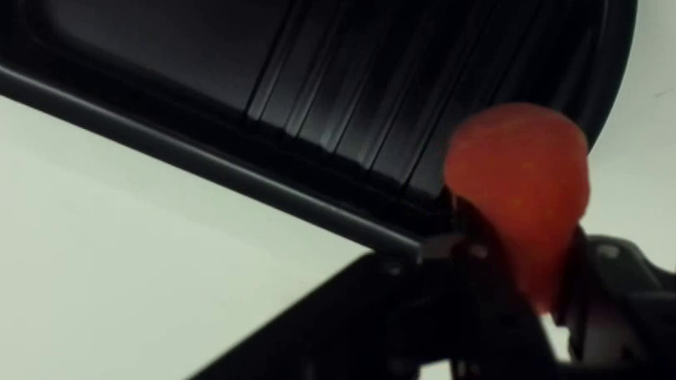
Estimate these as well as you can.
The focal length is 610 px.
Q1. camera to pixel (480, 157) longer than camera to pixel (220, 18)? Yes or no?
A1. no

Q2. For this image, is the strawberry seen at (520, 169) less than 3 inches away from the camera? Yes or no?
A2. no

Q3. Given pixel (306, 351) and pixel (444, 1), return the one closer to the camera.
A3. pixel (306, 351)

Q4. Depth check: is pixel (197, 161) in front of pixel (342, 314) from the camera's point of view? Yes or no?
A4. no

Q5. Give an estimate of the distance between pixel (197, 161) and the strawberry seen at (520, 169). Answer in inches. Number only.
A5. 5.5

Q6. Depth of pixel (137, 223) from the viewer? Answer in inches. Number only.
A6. 11.1

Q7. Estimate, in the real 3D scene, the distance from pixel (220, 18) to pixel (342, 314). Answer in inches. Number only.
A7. 7.0

